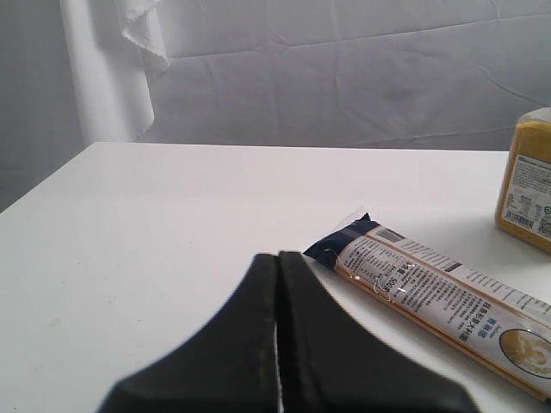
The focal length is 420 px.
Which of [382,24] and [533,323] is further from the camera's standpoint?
[382,24]

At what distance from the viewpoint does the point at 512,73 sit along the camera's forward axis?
3.057 ft

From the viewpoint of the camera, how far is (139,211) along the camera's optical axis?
51.1 cm

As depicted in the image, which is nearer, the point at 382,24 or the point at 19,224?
the point at 19,224

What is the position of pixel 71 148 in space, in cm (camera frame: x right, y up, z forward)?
(-45.9, 8.9, 97.1)

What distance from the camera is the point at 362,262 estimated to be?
0.367 meters

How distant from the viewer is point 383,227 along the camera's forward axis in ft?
1.330

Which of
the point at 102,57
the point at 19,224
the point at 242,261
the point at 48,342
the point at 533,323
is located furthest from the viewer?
the point at 102,57

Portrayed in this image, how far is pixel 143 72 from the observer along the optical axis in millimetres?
910

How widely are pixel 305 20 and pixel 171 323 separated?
72.5cm

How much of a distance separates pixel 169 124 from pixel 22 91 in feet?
1.012

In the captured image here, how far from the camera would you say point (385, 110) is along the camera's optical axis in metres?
0.975

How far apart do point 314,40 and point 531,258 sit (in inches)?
25.57

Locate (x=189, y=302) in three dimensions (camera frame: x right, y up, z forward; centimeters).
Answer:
(-7.4, -10.1, 37.5)

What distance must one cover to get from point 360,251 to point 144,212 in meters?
0.267

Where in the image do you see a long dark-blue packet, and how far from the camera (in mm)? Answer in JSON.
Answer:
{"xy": [430, 297], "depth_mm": 327}

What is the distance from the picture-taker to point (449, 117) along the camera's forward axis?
3.224 ft

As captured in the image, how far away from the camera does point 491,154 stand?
597 millimetres
